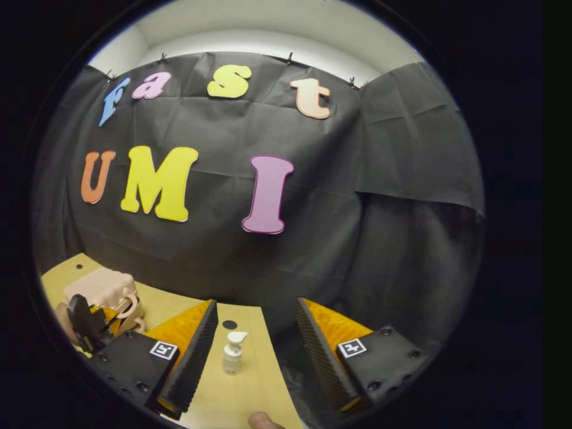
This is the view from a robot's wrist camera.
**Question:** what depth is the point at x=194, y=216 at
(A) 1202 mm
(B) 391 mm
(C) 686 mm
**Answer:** (C)

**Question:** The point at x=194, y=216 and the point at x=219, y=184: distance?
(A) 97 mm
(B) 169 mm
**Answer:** (B)

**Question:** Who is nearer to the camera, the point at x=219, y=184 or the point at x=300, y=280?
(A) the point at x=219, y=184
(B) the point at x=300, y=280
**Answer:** (A)

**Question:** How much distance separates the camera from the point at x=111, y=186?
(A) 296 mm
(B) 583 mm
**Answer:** (B)

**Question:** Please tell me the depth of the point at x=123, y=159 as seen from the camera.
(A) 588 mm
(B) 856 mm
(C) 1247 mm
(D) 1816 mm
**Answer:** (A)

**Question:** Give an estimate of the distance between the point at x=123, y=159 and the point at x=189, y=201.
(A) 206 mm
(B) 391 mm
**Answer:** (B)

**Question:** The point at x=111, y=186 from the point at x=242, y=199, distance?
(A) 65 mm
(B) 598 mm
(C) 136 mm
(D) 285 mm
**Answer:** (B)

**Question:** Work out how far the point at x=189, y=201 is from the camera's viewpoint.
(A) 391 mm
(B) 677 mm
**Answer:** (B)

